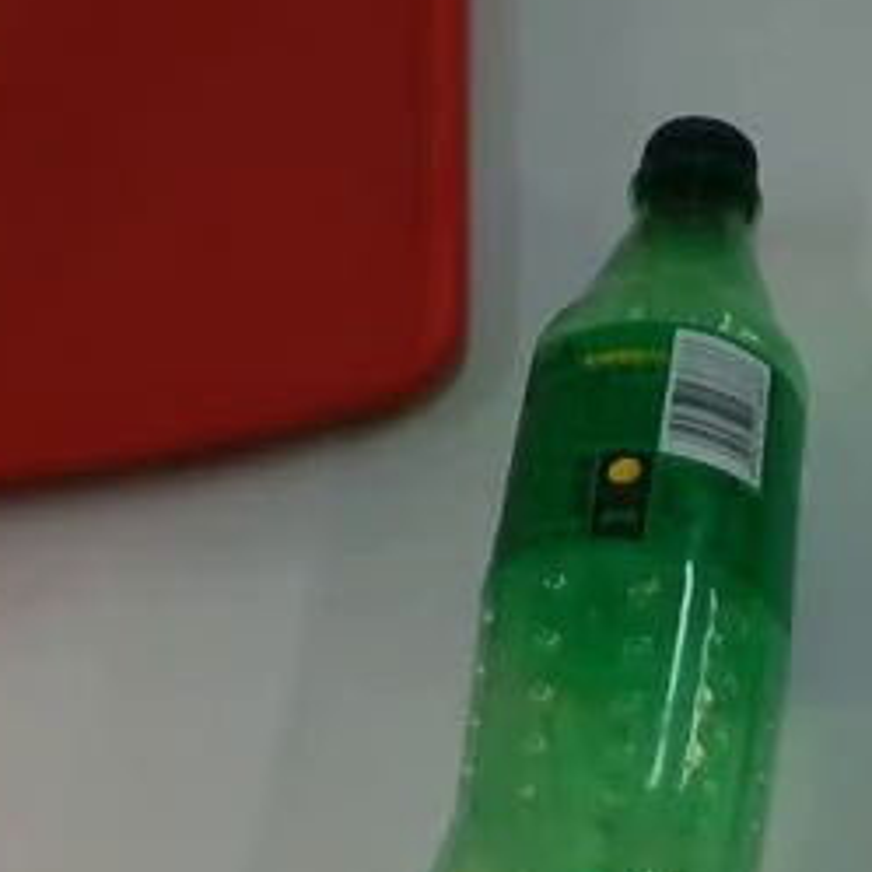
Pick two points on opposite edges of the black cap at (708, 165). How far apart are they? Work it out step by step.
True size ≈ 2.8 cm
Endpoints: (641, 157), (756, 172)
Size in the image = √((756 - 641)² + (172 - 157)²) = 116 px
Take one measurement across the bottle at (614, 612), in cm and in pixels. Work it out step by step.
True size ≈ 6.1 cm
Endpoints: (484, 588), (787, 646)
Size in the image = √((787 - 484)² + (646 - 588)²) = 309 px
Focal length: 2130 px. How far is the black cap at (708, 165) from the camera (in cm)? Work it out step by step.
Distance from the camera = focal length × true size / size in the image = 2130 × 2.8 / 116 = 51.4 cm
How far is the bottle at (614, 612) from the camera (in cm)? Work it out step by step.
Distance from the camera = focal length × true size / size in the image = 2130 × 6.1 / 309 = 42.0 cm
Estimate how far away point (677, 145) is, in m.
0.51
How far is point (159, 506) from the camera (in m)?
0.50
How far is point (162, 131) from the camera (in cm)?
57.7
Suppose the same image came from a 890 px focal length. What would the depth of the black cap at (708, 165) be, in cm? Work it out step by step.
Distance from the camera = focal length × true size / size in the image = 890 × 2.8 / 116 = 21.5 cm
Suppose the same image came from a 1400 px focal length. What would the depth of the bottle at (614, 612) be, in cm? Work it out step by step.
Distance from the camera = focal length × true size / size in the image = 1400 × 6.1 / 309 = 27.6 cm
